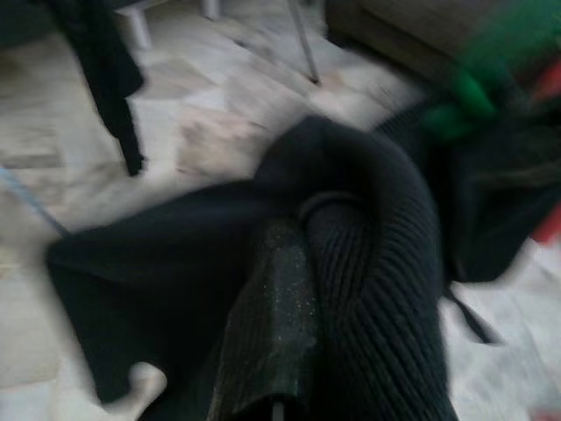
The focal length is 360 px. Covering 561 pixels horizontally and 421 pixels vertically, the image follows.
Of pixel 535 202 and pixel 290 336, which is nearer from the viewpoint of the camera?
pixel 290 336

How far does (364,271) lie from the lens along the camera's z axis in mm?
61

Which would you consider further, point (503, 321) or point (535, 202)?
point (503, 321)

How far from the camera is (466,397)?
2.878 ft

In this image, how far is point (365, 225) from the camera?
6.9cm

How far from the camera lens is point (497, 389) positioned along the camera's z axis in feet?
2.94

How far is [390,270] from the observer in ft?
0.19

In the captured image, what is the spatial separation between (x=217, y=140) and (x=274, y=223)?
120.6cm

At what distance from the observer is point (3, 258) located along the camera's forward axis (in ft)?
3.06

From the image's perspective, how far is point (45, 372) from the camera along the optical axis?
81.3 cm

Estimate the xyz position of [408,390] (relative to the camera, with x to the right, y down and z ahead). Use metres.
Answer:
(0.018, 0.026, 0.052)

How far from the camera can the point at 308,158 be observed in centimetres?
8.9

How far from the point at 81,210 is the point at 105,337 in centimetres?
102.0

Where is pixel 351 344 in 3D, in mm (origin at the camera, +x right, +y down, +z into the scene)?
(10, 21, 55)

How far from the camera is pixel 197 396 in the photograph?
14.3cm

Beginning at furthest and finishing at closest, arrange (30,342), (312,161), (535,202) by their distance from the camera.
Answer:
1. (30,342)
2. (535,202)
3. (312,161)

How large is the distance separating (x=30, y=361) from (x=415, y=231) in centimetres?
103.7

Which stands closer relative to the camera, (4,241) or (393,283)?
(393,283)

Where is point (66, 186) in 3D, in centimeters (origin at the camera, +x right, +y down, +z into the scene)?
(-66.0, -7.1, 106.9)

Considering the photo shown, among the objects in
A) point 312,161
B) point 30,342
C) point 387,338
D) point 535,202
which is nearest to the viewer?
point 387,338

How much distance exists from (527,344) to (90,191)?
4.318ft

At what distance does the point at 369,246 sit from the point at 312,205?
0.02 metres
